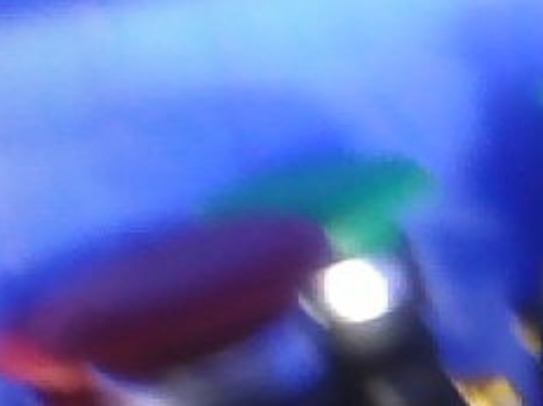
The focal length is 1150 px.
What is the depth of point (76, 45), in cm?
19.7
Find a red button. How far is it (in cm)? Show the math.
Location: (161, 306)
Opposite edges: (62, 353), (321, 230)
Span in the image = √((321 - 62)² + (353 - 230)²) = 287 px
True span ≈ 4.1 cm
Distance from the camera = focal length × true span / span in the image = 1150 × 4.1 / 287 = 16.4 cm
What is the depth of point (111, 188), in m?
0.195
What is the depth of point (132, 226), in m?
0.195
